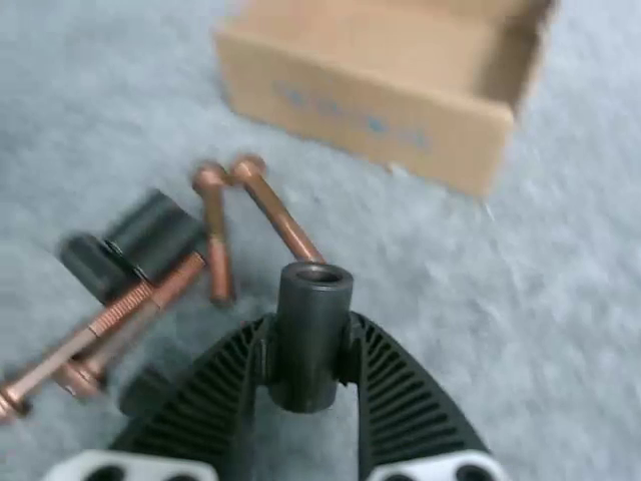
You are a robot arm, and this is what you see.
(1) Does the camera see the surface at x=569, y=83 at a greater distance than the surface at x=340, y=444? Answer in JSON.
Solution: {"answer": true}
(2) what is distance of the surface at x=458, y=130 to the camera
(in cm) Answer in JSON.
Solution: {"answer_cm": 20.2}
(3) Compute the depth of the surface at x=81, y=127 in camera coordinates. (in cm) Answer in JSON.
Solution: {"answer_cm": 26.2}
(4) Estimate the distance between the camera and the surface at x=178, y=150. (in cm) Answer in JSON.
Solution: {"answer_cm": 25.1}
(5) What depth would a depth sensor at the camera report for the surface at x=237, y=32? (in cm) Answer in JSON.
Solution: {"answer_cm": 22.0}
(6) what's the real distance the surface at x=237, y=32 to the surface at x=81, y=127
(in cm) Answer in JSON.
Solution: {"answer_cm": 11.3}
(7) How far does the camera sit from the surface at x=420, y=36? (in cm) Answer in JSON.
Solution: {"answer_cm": 30.2}
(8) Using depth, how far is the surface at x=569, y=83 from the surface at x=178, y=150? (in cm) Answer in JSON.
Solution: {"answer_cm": 23.5}
